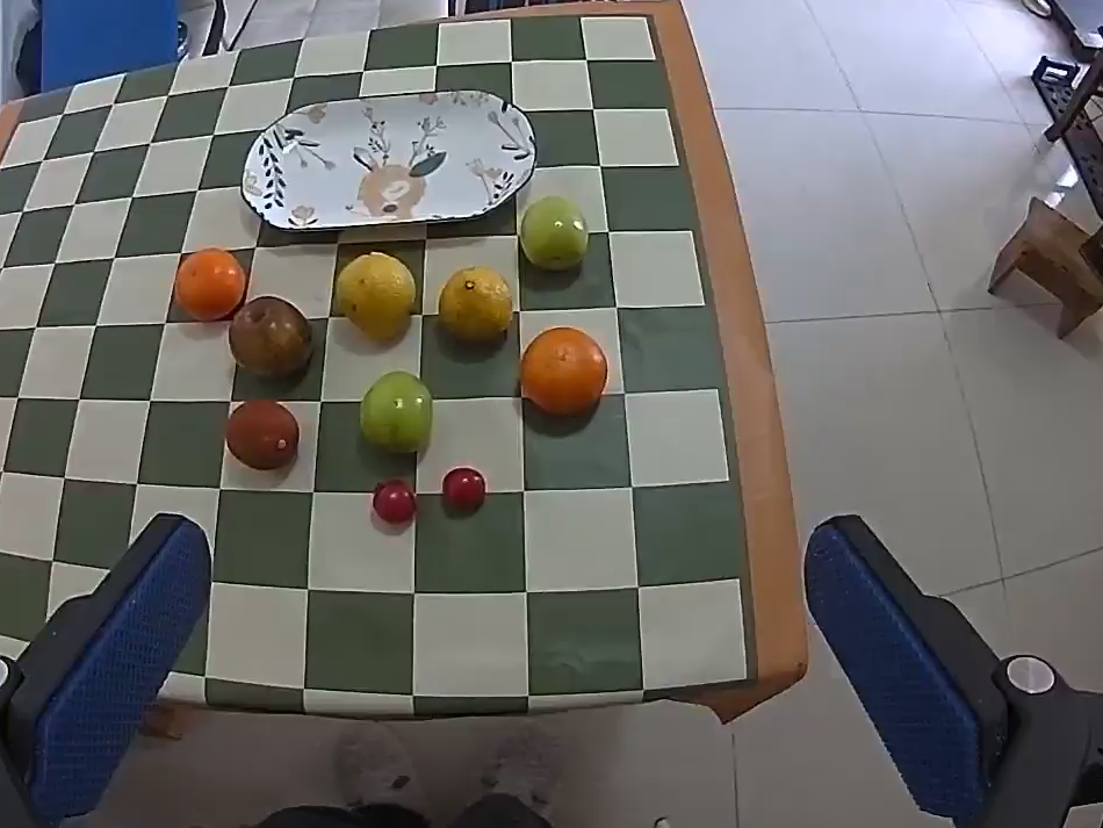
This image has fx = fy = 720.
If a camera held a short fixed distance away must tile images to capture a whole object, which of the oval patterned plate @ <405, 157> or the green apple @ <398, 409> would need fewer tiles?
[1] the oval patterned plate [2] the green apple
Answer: 2
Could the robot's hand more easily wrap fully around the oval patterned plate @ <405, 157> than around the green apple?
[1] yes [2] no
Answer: 2
